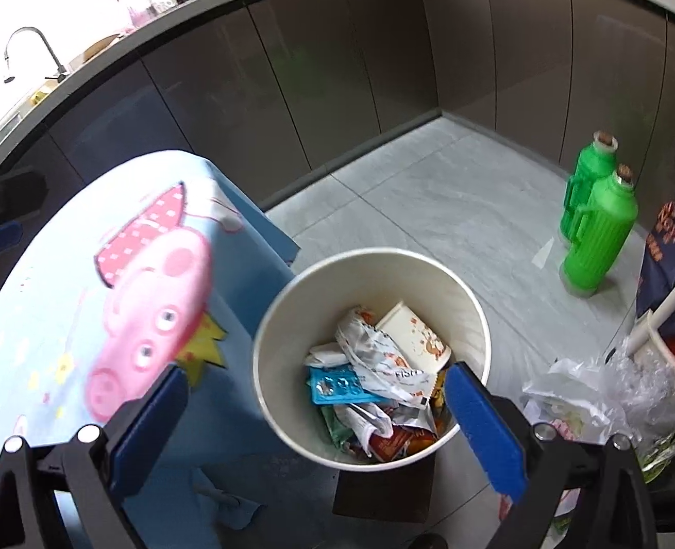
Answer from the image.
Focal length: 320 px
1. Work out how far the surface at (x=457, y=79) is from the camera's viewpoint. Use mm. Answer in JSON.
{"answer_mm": 1052}
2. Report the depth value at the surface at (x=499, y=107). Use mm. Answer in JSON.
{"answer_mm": 974}
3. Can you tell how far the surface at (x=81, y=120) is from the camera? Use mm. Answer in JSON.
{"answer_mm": 584}
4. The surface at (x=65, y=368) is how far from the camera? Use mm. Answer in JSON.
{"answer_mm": 180}
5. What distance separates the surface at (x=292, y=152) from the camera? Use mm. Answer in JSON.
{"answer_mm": 1055}
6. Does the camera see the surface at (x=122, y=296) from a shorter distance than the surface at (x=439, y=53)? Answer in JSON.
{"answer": true}
